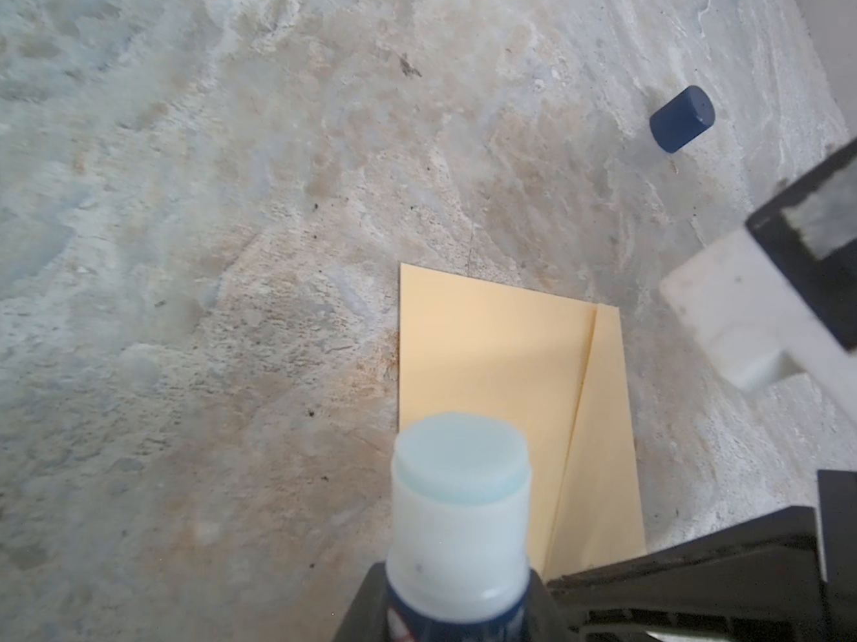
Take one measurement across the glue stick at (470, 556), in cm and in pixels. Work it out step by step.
Real span ~ 2.4 cm
Endpoints: (388, 555), (527, 557)
Span in pixels = sqrt((527 - 388)**2 + (557 - 555)**2) = 139 px
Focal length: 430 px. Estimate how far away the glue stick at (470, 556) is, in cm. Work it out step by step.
Distance from the camera = focal length * real span / span in pixels = 430 * 2.4 / 139 = 7.4 cm
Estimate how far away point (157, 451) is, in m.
0.110
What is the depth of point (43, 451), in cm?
10.0
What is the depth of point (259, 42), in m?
0.152
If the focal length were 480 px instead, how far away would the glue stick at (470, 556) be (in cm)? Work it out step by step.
Distance from the camera = focal length * real span / span in pixels = 480 * 2.4 / 139 = 8.3 cm
